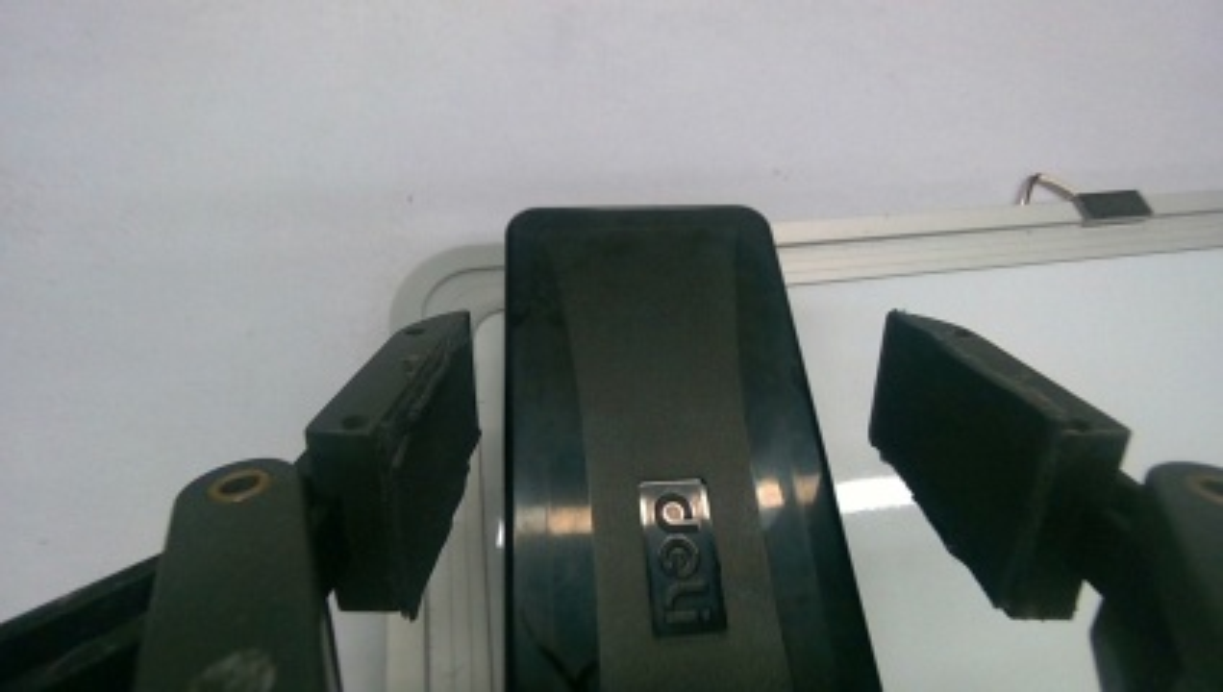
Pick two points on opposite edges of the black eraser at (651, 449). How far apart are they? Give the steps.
True span ≈ 4.4 cm
Opposite edges: (509, 449), (817, 449)
Span in pixels = 817 − 509 = 308 px
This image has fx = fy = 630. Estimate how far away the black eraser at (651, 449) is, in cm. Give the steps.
Distance from the camera = focal length × true span / span in pixels = 630 × 4.4 / 308 = 9.0 cm
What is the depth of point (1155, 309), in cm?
15.1
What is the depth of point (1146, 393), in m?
0.143
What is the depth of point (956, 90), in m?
0.197
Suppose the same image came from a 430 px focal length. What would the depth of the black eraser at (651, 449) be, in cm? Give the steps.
Distance from the camera = focal length × true span / span in pixels = 430 × 4.4 / 308 = 6.1 cm
